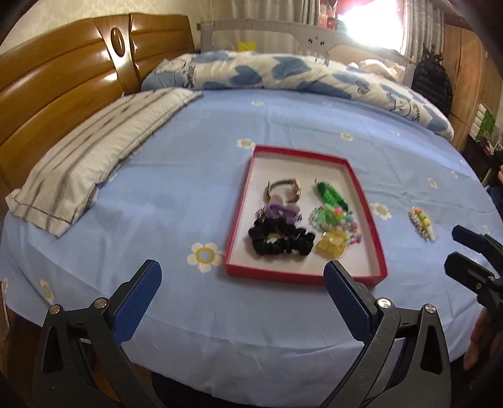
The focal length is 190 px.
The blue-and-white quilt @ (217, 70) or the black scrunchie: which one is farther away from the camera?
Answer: the blue-and-white quilt
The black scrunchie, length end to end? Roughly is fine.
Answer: roughly 88 millimeters
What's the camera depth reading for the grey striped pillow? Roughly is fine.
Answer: roughly 414 millimeters
